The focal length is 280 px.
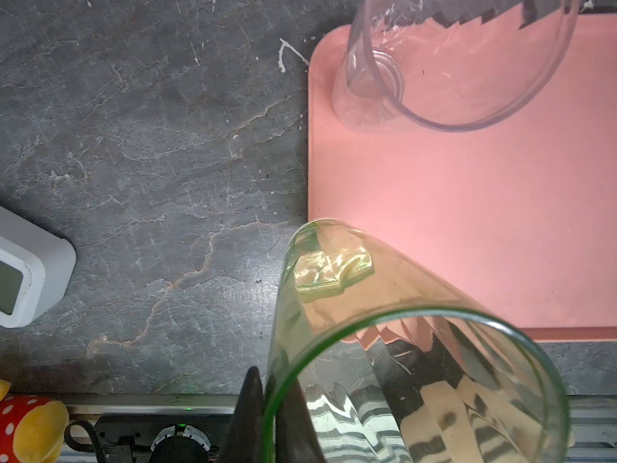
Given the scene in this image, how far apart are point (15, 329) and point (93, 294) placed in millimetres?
100

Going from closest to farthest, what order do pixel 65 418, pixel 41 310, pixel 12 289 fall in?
pixel 12 289 → pixel 41 310 → pixel 65 418

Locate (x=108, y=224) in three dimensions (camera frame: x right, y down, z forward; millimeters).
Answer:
(-200, -6, 255)

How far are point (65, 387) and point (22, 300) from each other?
0.436ft

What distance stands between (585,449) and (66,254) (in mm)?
588

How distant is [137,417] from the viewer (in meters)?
0.31

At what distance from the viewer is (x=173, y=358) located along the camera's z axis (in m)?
0.29

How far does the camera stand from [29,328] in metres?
0.27

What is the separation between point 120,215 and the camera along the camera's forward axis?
0.25 m

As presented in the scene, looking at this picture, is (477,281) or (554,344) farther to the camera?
(554,344)

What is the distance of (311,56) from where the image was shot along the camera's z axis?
0.803 ft

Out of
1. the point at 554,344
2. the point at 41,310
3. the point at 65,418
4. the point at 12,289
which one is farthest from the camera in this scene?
the point at 554,344

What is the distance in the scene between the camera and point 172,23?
225 mm

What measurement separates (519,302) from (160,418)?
40.5 centimetres

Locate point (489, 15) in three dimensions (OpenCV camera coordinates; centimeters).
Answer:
(9.1, -10.3, 15.5)

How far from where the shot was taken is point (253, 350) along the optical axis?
0.985 ft

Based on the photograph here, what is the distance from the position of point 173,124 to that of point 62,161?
11.4cm

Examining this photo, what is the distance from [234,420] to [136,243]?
0.25 m

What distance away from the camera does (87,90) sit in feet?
0.75

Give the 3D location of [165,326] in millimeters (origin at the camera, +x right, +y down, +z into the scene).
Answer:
(-154, 94, 284)

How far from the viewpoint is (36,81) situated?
8.70 inches

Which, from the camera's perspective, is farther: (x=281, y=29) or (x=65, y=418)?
(x=65, y=418)
